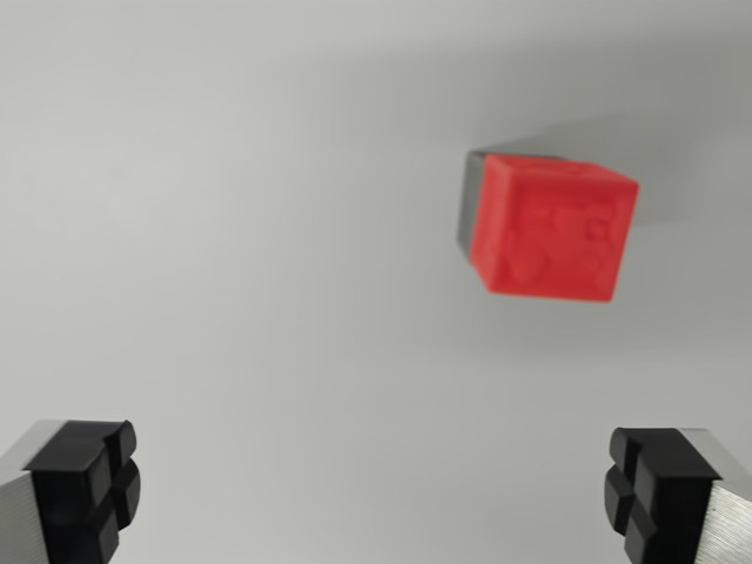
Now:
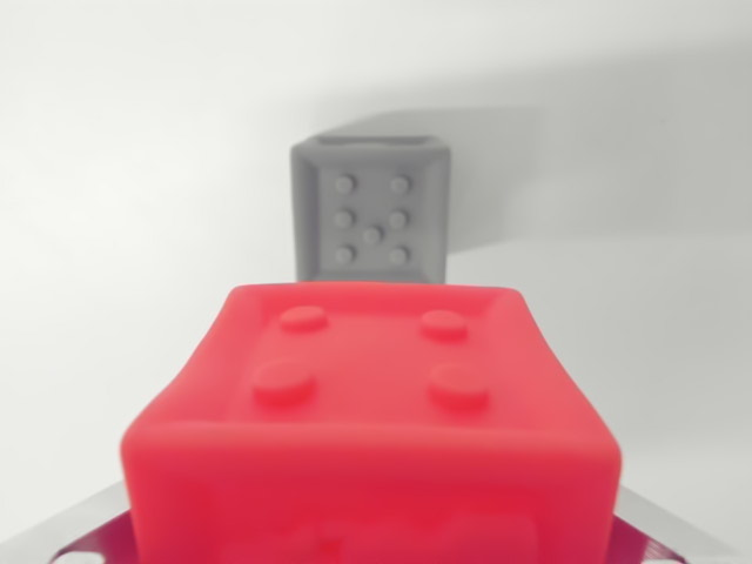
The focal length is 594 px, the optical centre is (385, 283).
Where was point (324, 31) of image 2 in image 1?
[491, 76]
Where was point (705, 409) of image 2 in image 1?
[729, 370]
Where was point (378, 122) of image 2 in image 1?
[520, 144]
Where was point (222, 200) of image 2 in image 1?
[397, 192]
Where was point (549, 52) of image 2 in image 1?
[648, 103]
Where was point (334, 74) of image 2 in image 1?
[493, 107]
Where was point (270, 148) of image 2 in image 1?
[439, 157]
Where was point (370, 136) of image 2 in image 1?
[513, 153]
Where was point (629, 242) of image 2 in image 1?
[688, 243]
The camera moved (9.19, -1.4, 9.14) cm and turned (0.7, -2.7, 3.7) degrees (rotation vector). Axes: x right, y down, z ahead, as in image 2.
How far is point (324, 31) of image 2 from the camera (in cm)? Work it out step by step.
Match in image 1: (491, 76)
Lens distortion: small
Corrected for the turn = (491, 76) rotated by (-0.7, 2.7, -3.7) degrees = (506, 75)
Parallax in x = 506 - 324 = 182 px
Pixels from centre = 506 - 385 = 121 px
Depth = (focal length * move right - pixels from centre * move ahead) / parallax = (594 * 9.19 - 121 * 9.14) / 182 = (5458.86 - 1105.94) / 182 = 4352.92 / 182 = 23.9 cm
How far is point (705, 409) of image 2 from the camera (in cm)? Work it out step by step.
Match in image 1: (729, 370)
Lens distortion: small
Corrected for the turn = (729, 370) rotated by (-0.7, 2.7, -3.7) degrees = (773, 356)
Parallax in x = 773 - 705 = 68 px
Pixels from centre = 773 - 385 = 388 px
Depth = (focal length * move right - pixels from centre * move ahead) / parallax = (594 * 9.19 - 388 * 9.14) / 68 = (5458.86 - 3546.32) / 68 = 1912.54 / 68 = 28.1 cm
